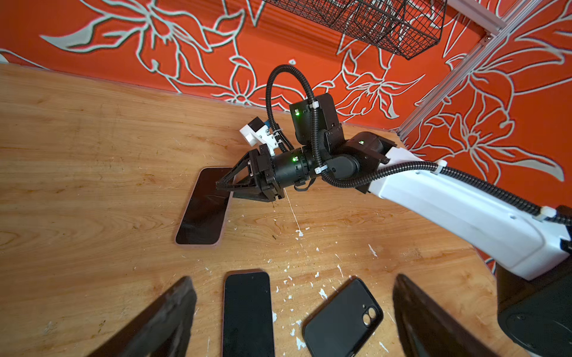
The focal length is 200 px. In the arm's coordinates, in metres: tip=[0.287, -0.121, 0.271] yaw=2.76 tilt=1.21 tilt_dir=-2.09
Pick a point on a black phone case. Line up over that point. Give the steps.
Black phone case: at (336, 331)
Where the gripper would land: (224, 336)
Gap right in the image ~ 0.177 m
Gap up in the image ~ 0.010 m
Image right, in the arm's axes = (cos(yaw), sin(yaw)) = (cos(2.76), sin(2.76)) = (-0.928, 0.372)
Image up, in the arm's axes = (-sin(yaw), cos(yaw)) = (-0.372, -0.928)
Move = gap right * image right + gap up * image up = 0.177 * (-0.928, 0.372) + 0.010 * (-0.372, -0.928) = (-0.168, 0.057) m
Goal = tip + move = (0.287, -0.121) + (-0.168, 0.057) = (0.119, -0.064) m
Distance to move = sqrt((-0.168)**2 + 0.057**2) = 0.177 m
Lined up to begin with (within 0.02 m)? 0.177 >= 0.02, so no
